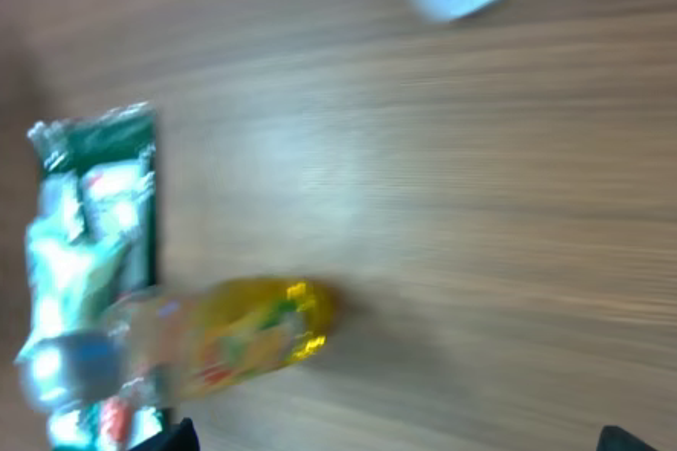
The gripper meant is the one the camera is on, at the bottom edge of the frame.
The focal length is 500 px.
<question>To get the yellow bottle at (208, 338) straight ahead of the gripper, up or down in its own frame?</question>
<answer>down</answer>
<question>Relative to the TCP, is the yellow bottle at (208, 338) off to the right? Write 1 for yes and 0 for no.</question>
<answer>0</answer>
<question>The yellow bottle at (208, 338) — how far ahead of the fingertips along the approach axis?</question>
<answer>14 centimeters</answer>
